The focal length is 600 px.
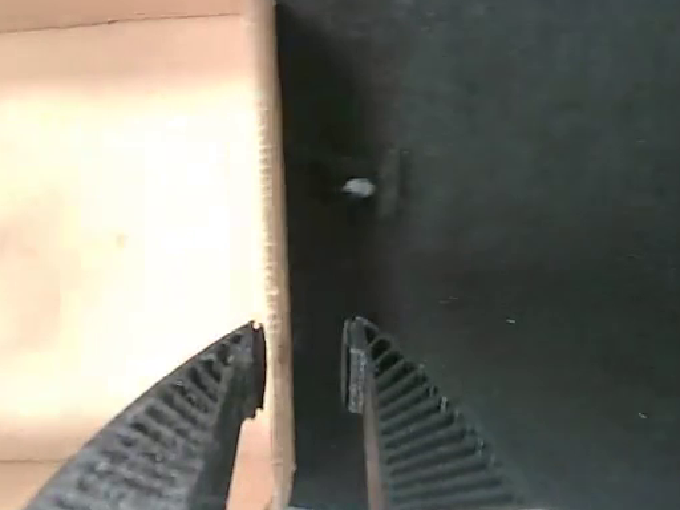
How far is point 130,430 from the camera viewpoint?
0.321ft

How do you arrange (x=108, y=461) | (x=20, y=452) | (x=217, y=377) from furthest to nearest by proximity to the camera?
(x=20, y=452) → (x=217, y=377) → (x=108, y=461)

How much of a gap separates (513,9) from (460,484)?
0.480 ft

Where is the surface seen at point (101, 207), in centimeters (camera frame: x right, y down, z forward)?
(-7.3, -1.4, 18.1)

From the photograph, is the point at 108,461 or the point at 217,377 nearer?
the point at 108,461

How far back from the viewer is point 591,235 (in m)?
0.181

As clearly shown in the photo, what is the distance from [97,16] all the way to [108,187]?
1.99 inches

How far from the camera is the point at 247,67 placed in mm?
181

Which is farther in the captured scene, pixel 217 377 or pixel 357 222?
pixel 357 222

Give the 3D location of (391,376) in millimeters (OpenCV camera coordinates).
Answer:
(10, 23, 116)

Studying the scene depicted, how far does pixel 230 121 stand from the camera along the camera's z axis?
180 millimetres

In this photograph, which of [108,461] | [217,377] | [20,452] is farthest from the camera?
[20,452]

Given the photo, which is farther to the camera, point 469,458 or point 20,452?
point 20,452

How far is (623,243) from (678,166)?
0.027m

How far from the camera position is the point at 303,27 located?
185 mm

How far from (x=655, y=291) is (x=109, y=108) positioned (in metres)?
0.170

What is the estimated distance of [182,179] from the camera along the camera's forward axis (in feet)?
0.590

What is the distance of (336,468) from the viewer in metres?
0.181

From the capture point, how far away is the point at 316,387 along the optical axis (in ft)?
0.593

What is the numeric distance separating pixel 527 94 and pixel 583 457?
10.8cm

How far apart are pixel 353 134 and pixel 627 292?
9.2 centimetres

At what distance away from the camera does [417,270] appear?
0.182m

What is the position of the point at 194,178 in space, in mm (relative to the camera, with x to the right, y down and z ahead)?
(-44, -23, 180)
